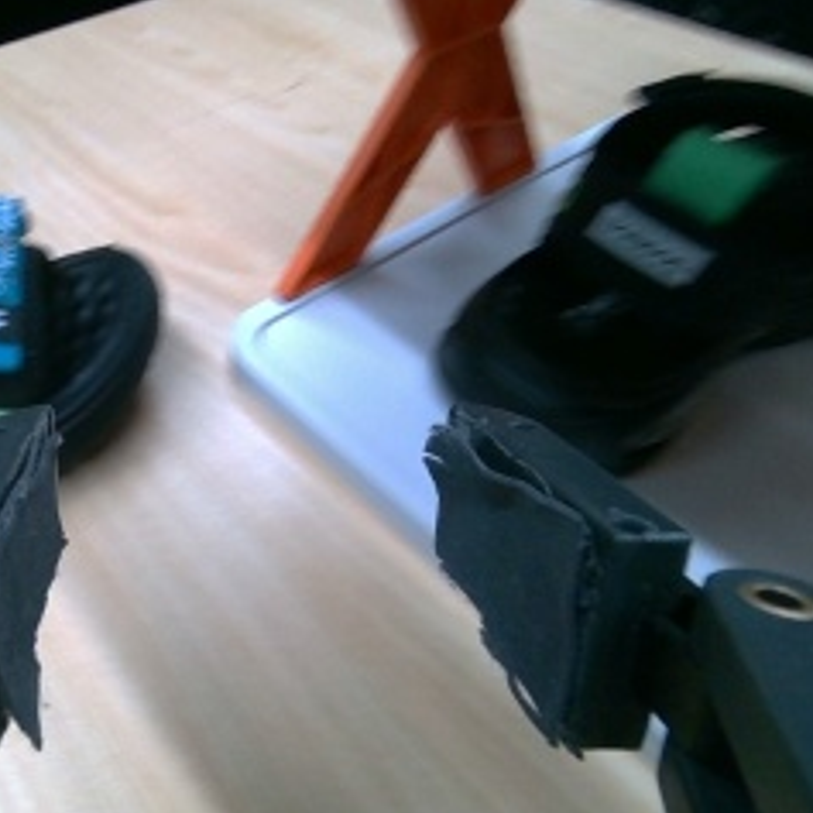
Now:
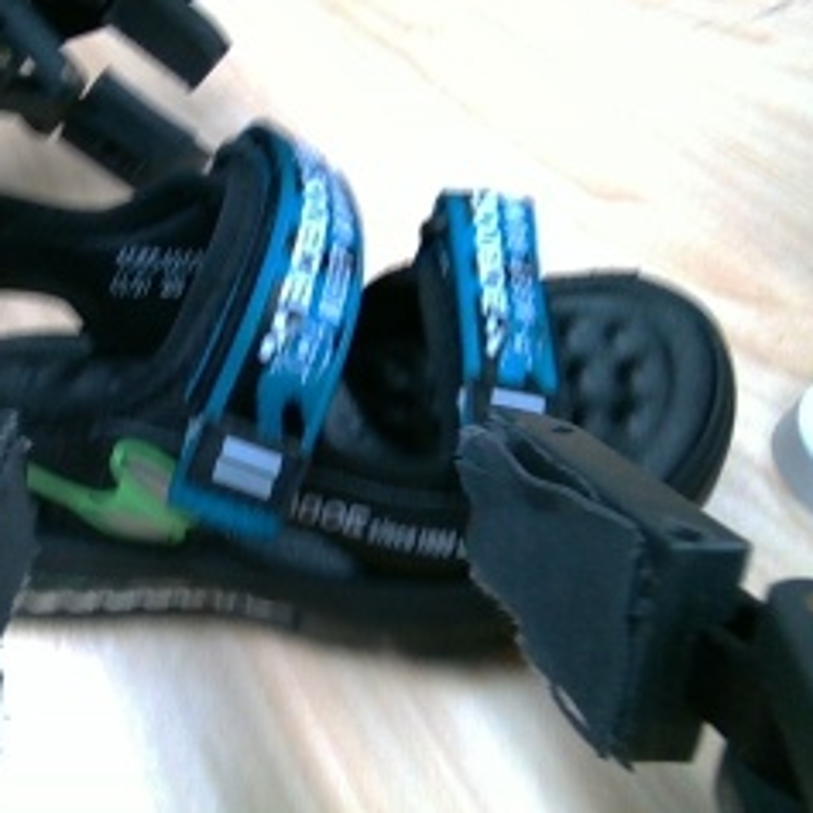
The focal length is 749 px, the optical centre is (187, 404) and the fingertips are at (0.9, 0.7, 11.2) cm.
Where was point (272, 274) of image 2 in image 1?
out of view
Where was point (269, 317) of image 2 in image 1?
out of view
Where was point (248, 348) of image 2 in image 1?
out of view
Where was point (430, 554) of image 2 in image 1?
out of view
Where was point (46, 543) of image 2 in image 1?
out of view
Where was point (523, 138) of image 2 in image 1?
[114, 175]
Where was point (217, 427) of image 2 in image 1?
out of view
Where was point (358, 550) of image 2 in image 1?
out of view
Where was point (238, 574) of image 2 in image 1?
out of view
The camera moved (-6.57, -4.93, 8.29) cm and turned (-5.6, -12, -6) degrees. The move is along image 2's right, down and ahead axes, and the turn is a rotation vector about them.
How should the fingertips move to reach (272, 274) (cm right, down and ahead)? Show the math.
In image 1: out of view, so can't triangulate
Depth ≈ 12.0 cm
Right of the camera = (x − centre x) × depth ÷ focal length = (272 − 187) × 12.0 ÷ 749 = 1.4 cm
Down from the camera = (y − centre y) × depth ÷ focal length = (274 − 404) × 12.0 ÷ 749 = -2.1 cm
From the fingertips = (right, down, depth) − fingertips = (1.4, -2.1, 12.0) − (0.9, 0.7, 11.2) = (0.5, -2.8, 0.8) cm
Between the fingers? no
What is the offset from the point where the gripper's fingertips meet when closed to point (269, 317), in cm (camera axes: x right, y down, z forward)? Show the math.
In image 1: out of view, so can't triangulate
Depth ≈ 11.9 cm
Right of the camera = (x − centre x) × depth ÷ focal length = (269 − 187) × 11.9 ÷ 749 = 1.3 cm
Down from the camera = (y − centre y) × depth ÷ focal length = (317 − 404) × 11.9 ÷ 749 = -1.4 cm
From the fingertips = (right, down, depth) − fingertips = (1.3, -1.4, 11.9) − (0.9, 0.7, 11.2) = (0.4, -2.1, 0.7) cm
Between the fingers? maybe
